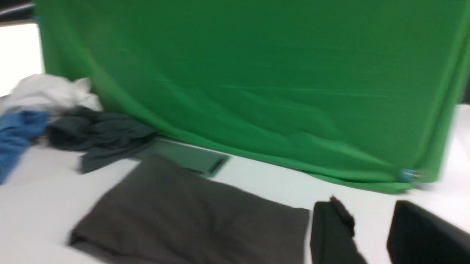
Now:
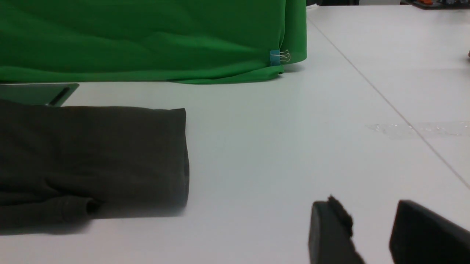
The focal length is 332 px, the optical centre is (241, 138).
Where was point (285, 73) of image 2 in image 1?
[413, 190]
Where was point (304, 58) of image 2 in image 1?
[436, 179]
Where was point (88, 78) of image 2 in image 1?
[238, 153]
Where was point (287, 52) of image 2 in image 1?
[420, 173]
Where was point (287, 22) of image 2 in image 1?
[427, 146]
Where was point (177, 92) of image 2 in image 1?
[307, 186]
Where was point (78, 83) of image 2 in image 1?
[230, 156]
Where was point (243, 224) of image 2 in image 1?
out of view
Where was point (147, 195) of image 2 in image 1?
out of view
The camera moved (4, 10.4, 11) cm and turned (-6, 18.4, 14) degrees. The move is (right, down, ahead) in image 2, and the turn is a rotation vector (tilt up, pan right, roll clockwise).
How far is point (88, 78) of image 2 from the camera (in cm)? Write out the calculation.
Same point in image 1: (238, 153)
Lens distortion: small
Corrected for the turn = (238, 153) rotated by (6, -18.4, -14) degrees = (128, 132)
Disparity in y = 132 - 78 = 54 px
Pixels from centre = 132 - 138 = -6 px
Depth = (focal length * move down - pixels from centre * move ahead) / disparity = (332 * 10.4 - (-6) * 11) / 54 = (3452.8 - (-66)) / 54 = 3518.8 / 54 = 65.2 cm
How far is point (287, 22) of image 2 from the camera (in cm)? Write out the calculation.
Same point in image 1: (427, 146)
Lens distortion: small
Corrected for the turn = (427, 146) rotated by (6, -18.4, -14) degrees = (299, 84)
Disparity in y = 84 - 22 = 62 px
Pixels from centre = 84 - 138 = -54 px
Depth = (focal length * move down - pixels from centre * move ahead) / disparity = (332 * 10.4 - (-54) * 11) / 62 = (3452.8 - (-594)) / 62 = 4046.8 / 62 = 65.3 cm
